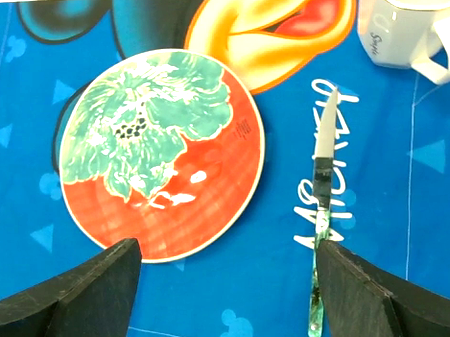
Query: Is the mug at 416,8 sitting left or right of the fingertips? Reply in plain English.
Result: Aligning the TCP with the mug at 416,8 requires a shift to the right.
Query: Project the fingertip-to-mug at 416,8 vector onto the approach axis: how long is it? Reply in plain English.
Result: Moving straight along its axis, the tool tip reaches the level of the mug at 416,8 after 7.0 in.
